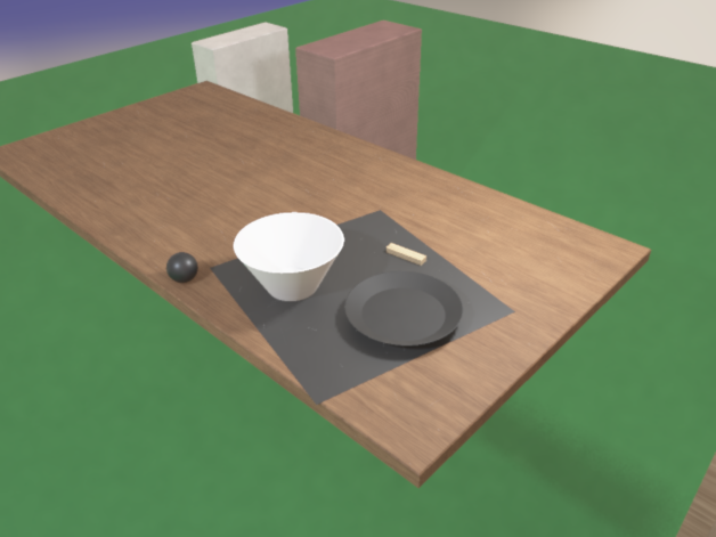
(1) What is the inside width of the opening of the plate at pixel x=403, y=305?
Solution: 19.6 centimetres
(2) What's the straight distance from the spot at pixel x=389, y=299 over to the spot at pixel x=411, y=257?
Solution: 13.1 centimetres
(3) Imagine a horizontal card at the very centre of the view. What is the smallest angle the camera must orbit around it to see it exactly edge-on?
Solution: 36°
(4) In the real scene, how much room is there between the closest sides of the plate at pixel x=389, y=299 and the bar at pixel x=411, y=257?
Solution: 5.5 centimetres
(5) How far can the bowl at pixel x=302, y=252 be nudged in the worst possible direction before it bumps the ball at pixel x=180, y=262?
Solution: 9.9 centimetres
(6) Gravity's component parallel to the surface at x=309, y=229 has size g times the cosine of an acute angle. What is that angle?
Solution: 27°
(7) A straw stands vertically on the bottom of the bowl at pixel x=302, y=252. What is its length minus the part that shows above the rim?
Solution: 9.0 centimetres
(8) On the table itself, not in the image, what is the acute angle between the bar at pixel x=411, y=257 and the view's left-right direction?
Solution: 36°
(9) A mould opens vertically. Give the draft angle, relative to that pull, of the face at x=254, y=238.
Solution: 27°
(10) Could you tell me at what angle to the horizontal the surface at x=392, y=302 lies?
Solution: 0°
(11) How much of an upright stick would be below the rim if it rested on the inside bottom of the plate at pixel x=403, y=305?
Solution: 1.7 centimetres
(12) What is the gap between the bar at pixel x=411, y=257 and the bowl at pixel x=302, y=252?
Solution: 13.6 centimetres
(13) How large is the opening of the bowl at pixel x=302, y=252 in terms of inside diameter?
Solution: 18.5 centimetres
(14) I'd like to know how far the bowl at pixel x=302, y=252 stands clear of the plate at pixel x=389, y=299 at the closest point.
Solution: 5.2 centimetres
